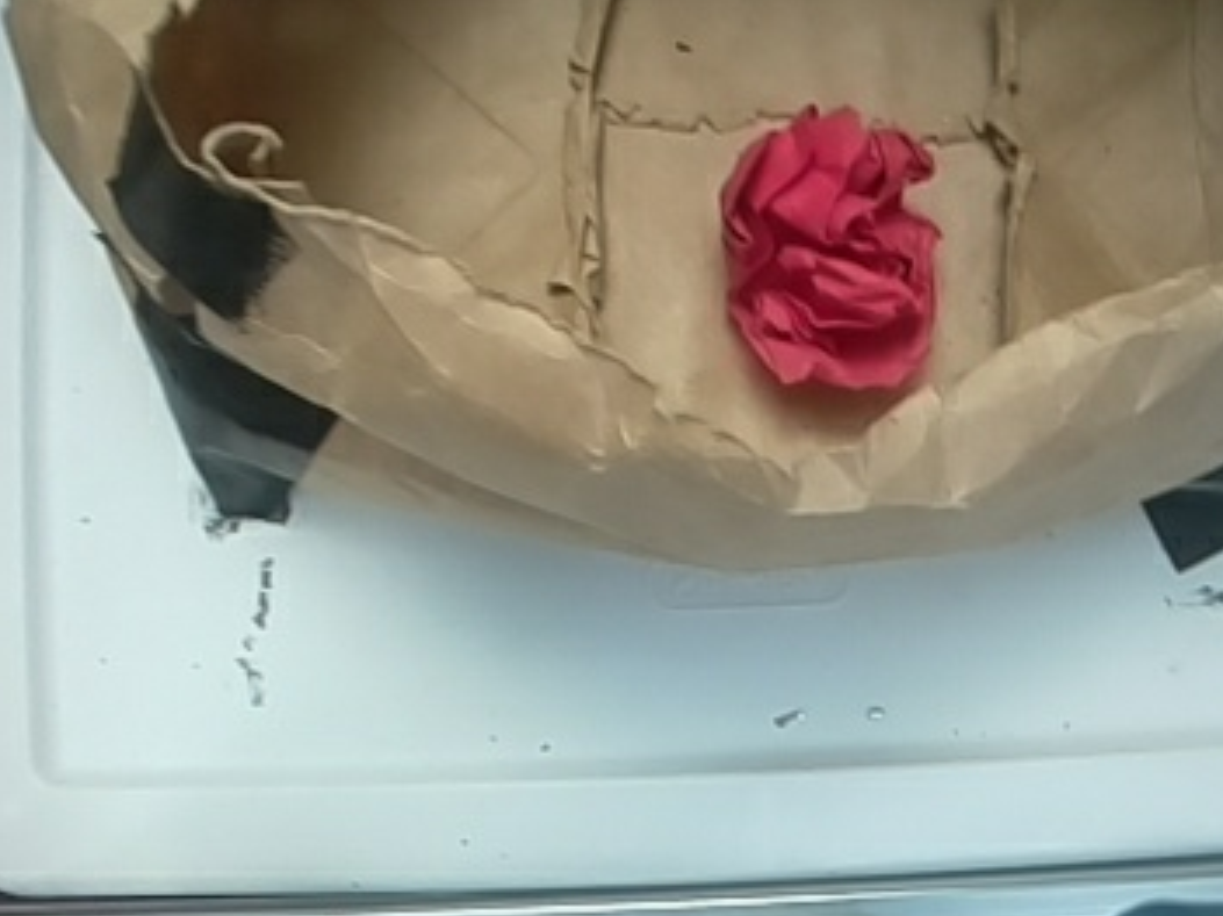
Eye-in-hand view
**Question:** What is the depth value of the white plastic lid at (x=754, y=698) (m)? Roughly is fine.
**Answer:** The camera is 0.28 m from the white plastic lid at (x=754, y=698).

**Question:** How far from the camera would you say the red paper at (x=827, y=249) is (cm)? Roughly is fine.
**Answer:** I'd say 25 cm.

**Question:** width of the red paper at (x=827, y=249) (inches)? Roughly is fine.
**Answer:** I'd put it at 2 in.

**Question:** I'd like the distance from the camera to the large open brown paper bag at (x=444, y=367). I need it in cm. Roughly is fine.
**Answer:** About 17 cm.

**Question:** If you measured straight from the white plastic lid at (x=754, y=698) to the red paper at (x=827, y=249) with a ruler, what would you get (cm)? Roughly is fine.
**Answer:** It's about 11 cm.

